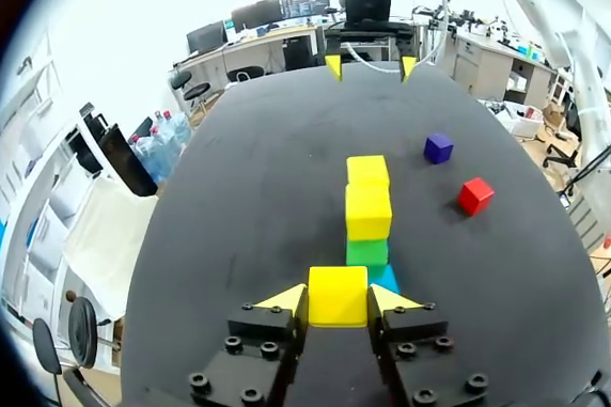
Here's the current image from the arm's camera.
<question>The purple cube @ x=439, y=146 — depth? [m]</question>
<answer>I'd estimate 0.279 meters.</answer>
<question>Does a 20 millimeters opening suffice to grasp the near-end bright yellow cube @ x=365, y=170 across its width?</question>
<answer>no</answer>
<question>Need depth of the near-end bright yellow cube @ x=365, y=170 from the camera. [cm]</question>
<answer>About 17.3 centimeters.</answer>
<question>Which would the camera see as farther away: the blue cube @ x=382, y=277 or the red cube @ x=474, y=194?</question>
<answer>The red cube is more distant.</answer>
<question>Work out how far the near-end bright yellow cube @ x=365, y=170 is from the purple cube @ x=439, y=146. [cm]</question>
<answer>About 16.7 centimeters apart.</answer>
